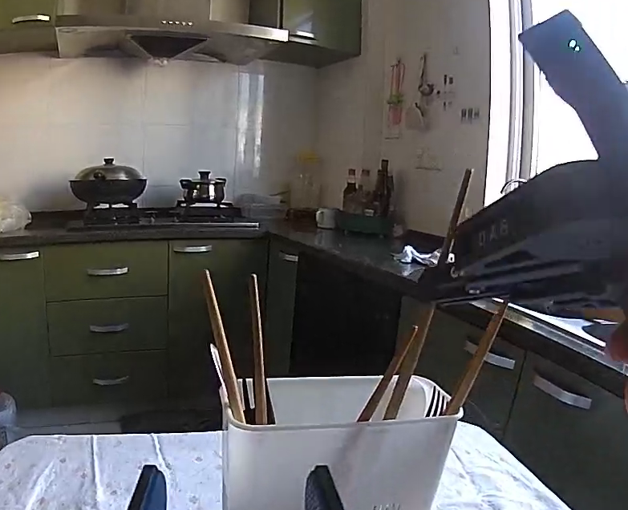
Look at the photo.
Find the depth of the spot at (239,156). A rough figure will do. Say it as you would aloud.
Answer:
Two hundred forty-nine centimetres.
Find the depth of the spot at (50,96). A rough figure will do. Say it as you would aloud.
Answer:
Two hundred three centimetres.
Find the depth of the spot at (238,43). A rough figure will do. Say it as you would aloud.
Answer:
Two hundred four centimetres.
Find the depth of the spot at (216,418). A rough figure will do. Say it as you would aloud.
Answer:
One hundred ninety-six centimetres.
